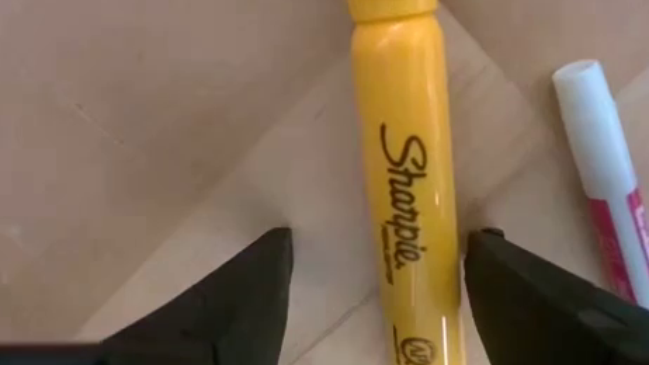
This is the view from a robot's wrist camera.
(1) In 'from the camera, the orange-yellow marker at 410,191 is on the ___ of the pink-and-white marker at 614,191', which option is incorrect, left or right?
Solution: right
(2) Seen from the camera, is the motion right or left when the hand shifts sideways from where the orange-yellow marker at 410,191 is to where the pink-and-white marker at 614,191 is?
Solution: right
